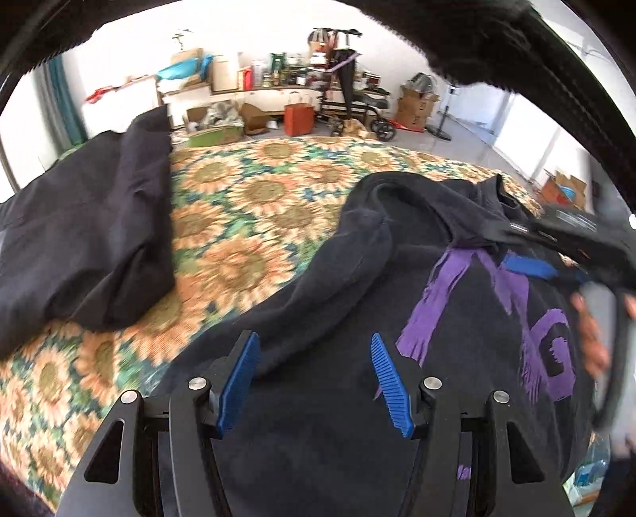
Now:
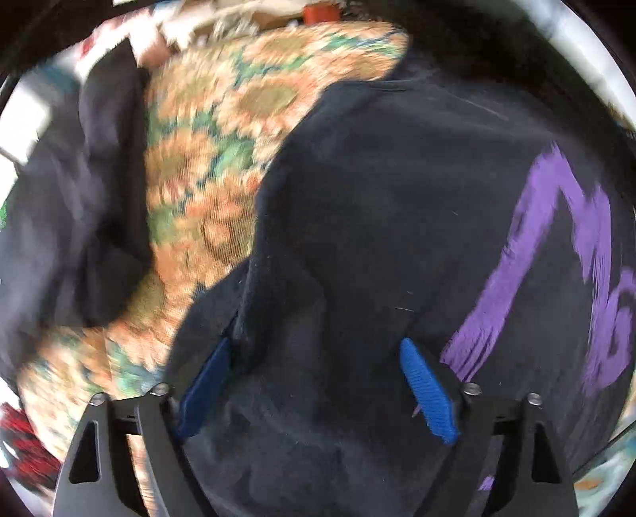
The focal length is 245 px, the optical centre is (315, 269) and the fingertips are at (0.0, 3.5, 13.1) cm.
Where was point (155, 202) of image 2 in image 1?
[179, 245]
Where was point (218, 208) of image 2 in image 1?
[230, 257]
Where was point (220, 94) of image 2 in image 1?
[231, 181]
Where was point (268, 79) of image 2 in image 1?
[266, 176]
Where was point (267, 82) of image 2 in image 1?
[266, 177]
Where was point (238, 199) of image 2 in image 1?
[244, 253]
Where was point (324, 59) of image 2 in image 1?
[305, 165]
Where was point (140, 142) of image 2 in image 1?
[169, 199]
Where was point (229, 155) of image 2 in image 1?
[238, 224]
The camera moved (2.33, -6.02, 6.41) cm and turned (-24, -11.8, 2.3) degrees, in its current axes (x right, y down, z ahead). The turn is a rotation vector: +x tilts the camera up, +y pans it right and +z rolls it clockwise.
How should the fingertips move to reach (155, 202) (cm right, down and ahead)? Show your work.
In image 1: (179, 245)
Lens distortion: too large to triangulate
Depth by eye: about 14.4 cm
Right of the camera: about -11.5 cm
Down from the camera: about -4.8 cm
From the fingertips = (right, down, depth) - fingertips = (-11.5, -4.8, 14.4) - (0.0, 3.5, 13.1) = (-11.5, -8.3, 1.3) cm
Between the fingers? no
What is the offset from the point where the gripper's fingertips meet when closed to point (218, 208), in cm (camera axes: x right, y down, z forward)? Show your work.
In image 1: (230, 257)
Lens distortion: small
With the camera's turn undone = (230, 257) rotated by (24, 11.8, -2.3) degrees = (275, 151)
Disparity in x = 275 - 218 = 57 px
Pixels from centre = 275 - 315 = -40 px
Depth = (focal length * move right - pixels from centre * move ahead) / disparity = (245 * 2.33 - (-40) * 6.41) / 57 = (570.85 - (-256.4)) / 57 = 827.25 / 57 = 14.5 cm
Right of the camera: about -6.2 cm
Down from the camera: about -3.9 cm
From the fingertips = (right, down, depth) - fingertips = (-6.2, -3.9, 14.5) - (0.0, 3.5, 13.1) = (-6.2, -7.4, 1.4) cm
Between the fingers? no
